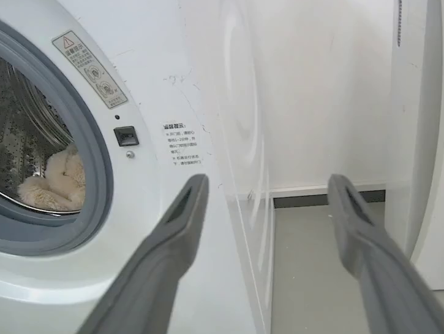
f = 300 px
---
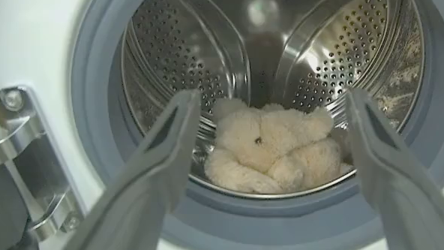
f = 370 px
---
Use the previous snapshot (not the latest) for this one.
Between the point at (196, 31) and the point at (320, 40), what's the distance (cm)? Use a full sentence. Measured in 3D, the distance from the point at (196, 31) to the point at (320, 40) is 52.3 cm.
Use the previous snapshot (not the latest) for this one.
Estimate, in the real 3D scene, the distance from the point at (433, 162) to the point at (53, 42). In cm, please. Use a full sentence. As the crow flies, the point at (433, 162) to the point at (53, 42) is 55.5 cm.
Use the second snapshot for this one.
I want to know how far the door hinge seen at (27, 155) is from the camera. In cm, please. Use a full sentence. The camera depth at the door hinge seen at (27, 155) is 32.8 cm.
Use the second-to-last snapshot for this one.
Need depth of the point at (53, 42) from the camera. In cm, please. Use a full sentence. The estimated depth of the point at (53, 42) from the camera is 31.4 cm.
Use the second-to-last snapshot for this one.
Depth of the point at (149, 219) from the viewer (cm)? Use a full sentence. In camera coordinates, the point at (149, 219) has a depth of 40.1 cm.
